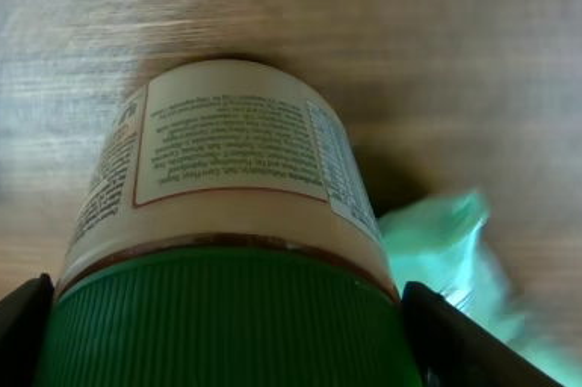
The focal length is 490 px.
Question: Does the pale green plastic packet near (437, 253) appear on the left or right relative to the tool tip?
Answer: right

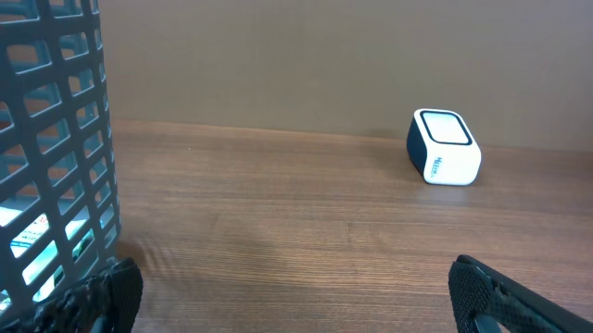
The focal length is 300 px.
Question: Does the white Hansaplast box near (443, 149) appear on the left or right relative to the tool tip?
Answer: right

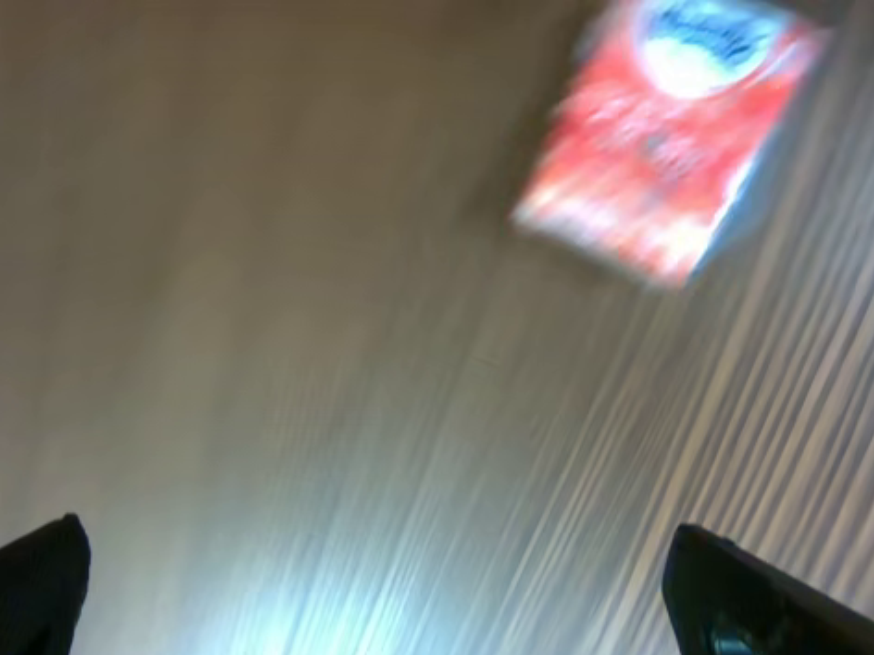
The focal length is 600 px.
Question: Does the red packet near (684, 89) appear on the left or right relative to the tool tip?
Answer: right

